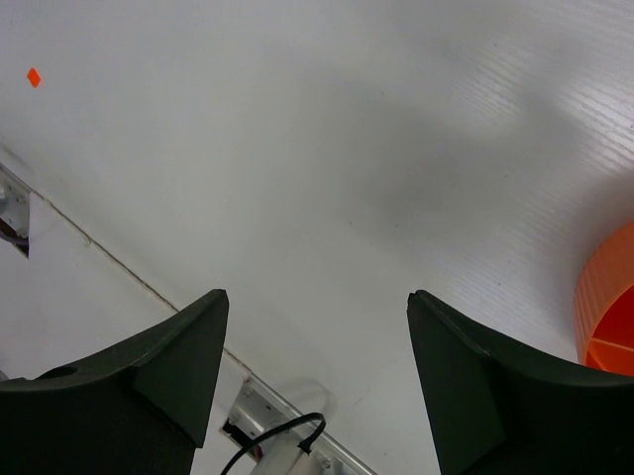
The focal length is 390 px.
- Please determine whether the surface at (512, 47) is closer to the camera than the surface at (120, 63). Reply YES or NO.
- YES
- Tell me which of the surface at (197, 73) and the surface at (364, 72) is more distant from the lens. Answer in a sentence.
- Of the two, the surface at (197, 73) and the surface at (364, 72), the farther is the surface at (197, 73).
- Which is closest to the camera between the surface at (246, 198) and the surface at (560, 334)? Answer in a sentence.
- Of the two, the surface at (246, 198) and the surface at (560, 334), the one nearest the camera is the surface at (560, 334).
